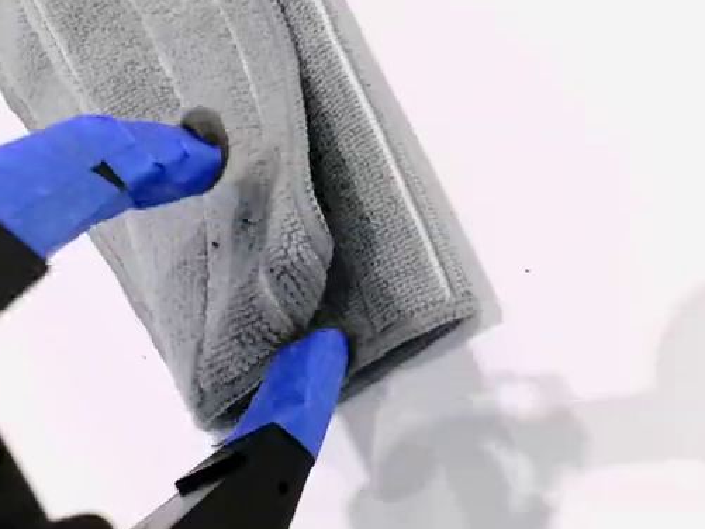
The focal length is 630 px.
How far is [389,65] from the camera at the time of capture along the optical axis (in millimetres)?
178

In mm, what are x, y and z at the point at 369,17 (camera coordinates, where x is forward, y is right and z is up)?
(179, 5, 69)

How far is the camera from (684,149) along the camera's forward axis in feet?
0.472

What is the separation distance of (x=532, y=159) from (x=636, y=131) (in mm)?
26

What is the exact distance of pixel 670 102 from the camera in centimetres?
14.3

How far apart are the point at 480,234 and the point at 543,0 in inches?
2.38

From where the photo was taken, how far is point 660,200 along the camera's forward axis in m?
0.149

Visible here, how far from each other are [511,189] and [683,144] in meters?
0.042

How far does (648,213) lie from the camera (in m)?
0.150

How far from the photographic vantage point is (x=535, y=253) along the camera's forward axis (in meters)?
0.166

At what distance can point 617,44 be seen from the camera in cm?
14.7

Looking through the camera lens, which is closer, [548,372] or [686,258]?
[686,258]

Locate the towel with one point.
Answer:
(216,111)

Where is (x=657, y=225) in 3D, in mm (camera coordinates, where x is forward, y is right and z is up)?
(150, 73, 9)

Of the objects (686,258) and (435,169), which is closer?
(686,258)

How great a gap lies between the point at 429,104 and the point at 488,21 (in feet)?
0.085

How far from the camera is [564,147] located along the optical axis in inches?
6.20
